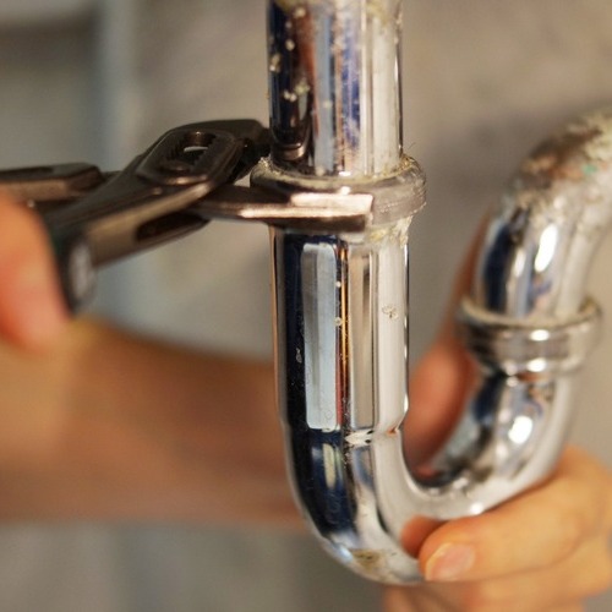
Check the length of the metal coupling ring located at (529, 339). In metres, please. 0.046 metres
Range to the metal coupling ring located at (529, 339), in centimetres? 50.8 centimetres
